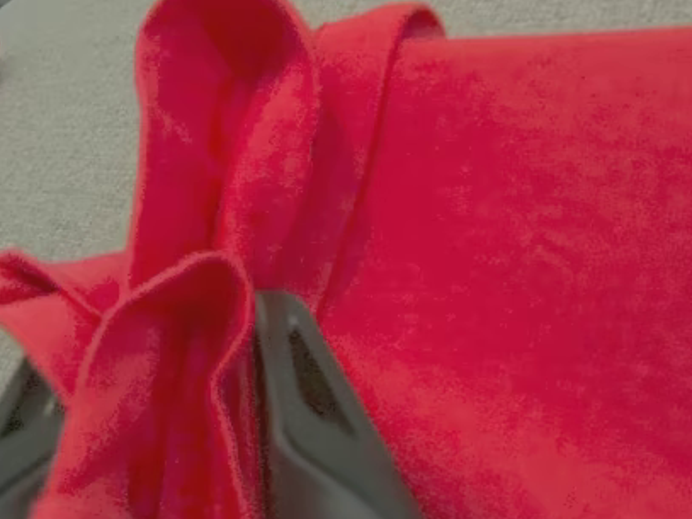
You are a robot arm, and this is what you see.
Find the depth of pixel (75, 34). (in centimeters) I'd estimate 42.6 cm.
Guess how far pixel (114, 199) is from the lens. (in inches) About 11.2 in.
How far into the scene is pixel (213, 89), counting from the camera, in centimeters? Its depth is about 12.0 cm.
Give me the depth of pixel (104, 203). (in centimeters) I'd estimate 28.7 cm.
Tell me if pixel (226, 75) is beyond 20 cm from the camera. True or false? false
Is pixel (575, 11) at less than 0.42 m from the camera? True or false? true
